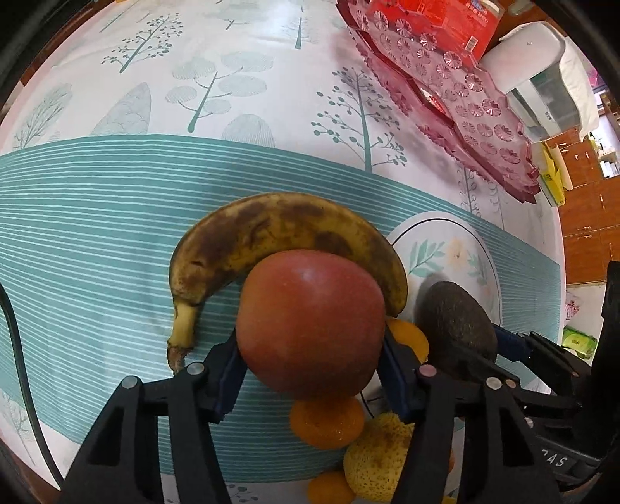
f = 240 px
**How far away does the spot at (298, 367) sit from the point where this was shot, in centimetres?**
Close to 7.8 centimetres.

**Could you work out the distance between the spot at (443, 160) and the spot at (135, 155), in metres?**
I get 0.263 metres.

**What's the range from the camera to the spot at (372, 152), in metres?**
Approximately 0.166 metres.

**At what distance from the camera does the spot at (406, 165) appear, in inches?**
Estimated at 6.9 inches.

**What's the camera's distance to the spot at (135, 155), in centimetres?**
That's 11.3 centimetres.

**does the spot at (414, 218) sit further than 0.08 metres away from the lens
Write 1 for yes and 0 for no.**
1

